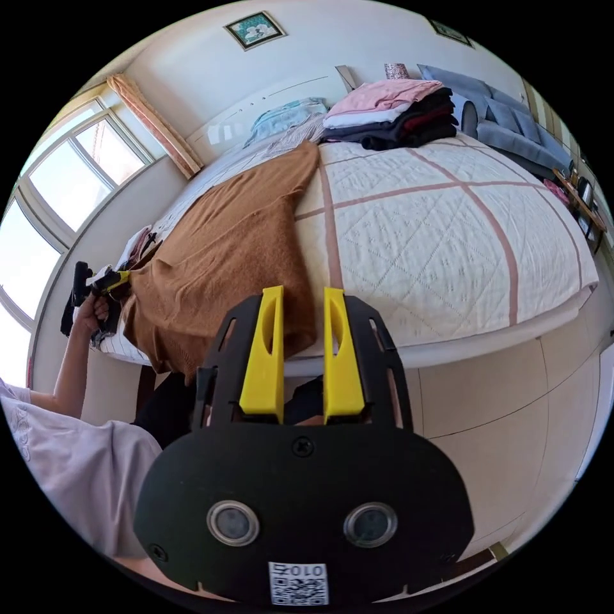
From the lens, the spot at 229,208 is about 35.4 cm away.
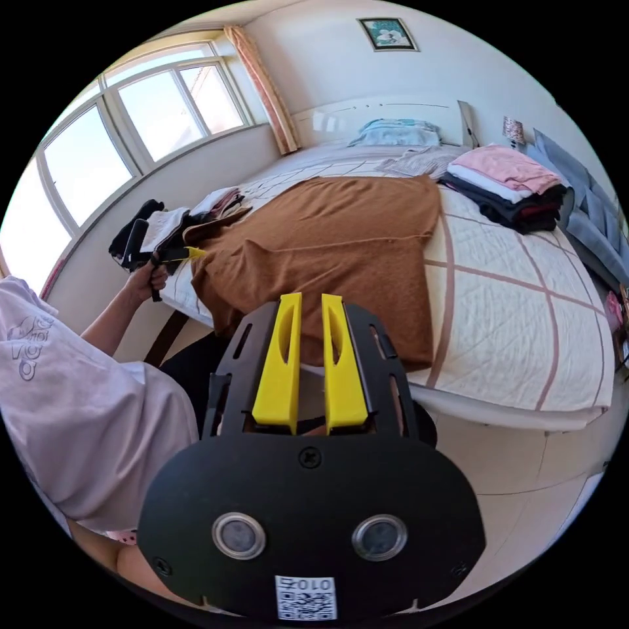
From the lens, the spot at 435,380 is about 20.9 cm away.
